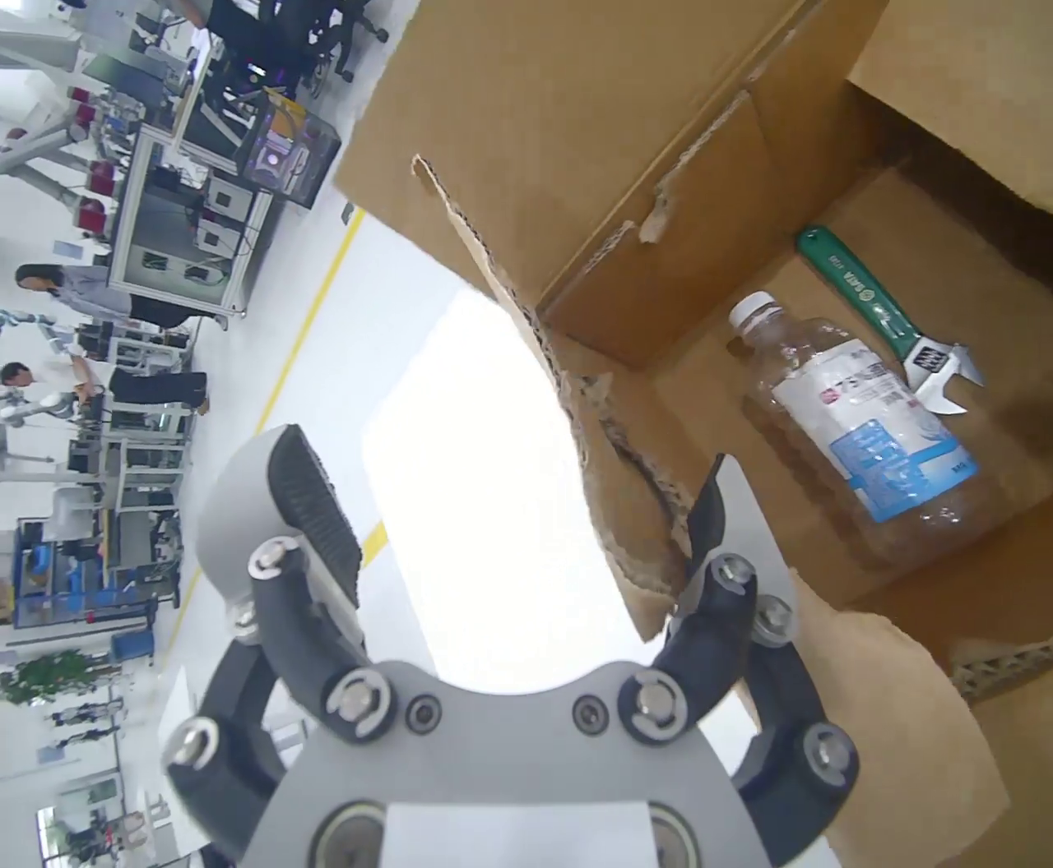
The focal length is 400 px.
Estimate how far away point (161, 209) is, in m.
2.504
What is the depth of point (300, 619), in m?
0.068
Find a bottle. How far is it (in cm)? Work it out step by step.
Location: (824, 387)
Endpoints: (805, 458), (903, 383)
Span in pixels = sqrt((903 - 805)^2 + (458 - 383)^2) = 123 px
Actual span: about 6.9 cm
Distance = focal length * actual span / span in pixels = 400 * 6.9 / 123 = 22.4 cm
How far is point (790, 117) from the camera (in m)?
0.183
